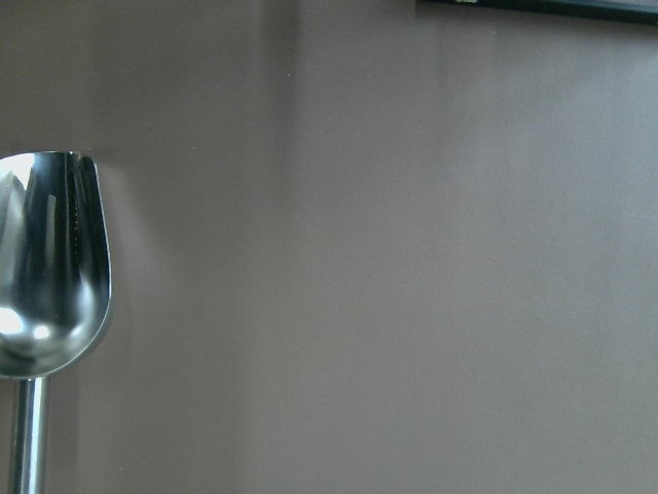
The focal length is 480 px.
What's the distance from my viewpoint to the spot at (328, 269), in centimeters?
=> 33.0cm
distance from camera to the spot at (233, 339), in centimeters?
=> 32.8cm
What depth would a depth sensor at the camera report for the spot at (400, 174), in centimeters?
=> 33.1cm
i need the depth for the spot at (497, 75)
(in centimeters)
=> 33.2cm
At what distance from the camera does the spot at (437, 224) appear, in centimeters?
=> 33.1cm
